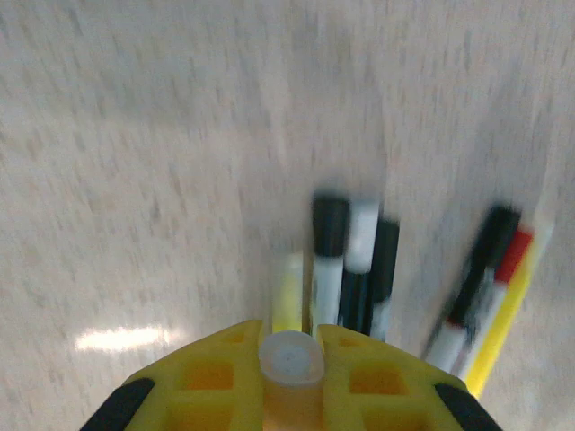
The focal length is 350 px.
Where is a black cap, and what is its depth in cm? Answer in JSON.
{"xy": [330, 208], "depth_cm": 16.1}
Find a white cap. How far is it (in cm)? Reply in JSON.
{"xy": [290, 355], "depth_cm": 7.2}
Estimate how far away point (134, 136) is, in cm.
13.6
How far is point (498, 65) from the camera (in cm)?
18.3
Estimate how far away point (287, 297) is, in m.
0.180
